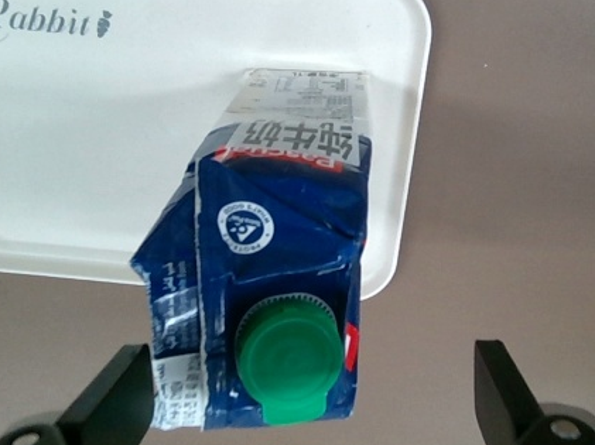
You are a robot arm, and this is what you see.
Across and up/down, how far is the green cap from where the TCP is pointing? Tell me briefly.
Just 0.3 inches left and 0.4 inches up.
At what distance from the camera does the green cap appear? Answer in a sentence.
It's roughly 5.9 inches from the lens.
